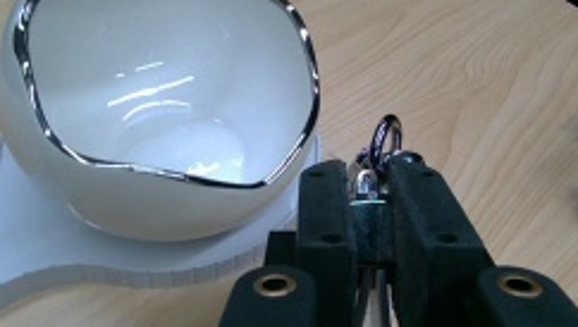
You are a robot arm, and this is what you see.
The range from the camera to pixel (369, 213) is 4 inches.
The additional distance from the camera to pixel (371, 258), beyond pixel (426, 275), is 1 inch.
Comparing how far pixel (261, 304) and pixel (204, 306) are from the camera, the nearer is pixel (261, 304).
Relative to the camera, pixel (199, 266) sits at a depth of 11 inches.
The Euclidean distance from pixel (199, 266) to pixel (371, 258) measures 7 inches.
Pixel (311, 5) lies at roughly 18 inches from the camera.
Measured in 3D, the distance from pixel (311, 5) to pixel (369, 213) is 15 inches.
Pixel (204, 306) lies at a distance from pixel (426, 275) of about 9 inches.
